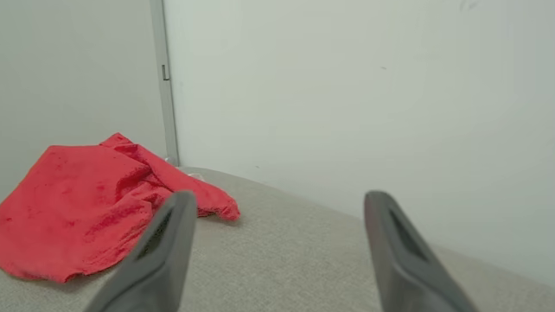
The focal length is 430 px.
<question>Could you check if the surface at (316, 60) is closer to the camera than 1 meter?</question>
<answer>Yes</answer>
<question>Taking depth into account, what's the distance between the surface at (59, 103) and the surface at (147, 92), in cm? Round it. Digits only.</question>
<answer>20</answer>
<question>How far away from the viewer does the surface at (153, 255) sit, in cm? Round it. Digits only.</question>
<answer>9</answer>
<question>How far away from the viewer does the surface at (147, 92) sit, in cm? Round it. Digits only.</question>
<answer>97</answer>
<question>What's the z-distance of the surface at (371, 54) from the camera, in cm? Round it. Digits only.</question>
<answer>65</answer>
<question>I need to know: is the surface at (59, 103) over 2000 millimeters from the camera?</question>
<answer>No</answer>
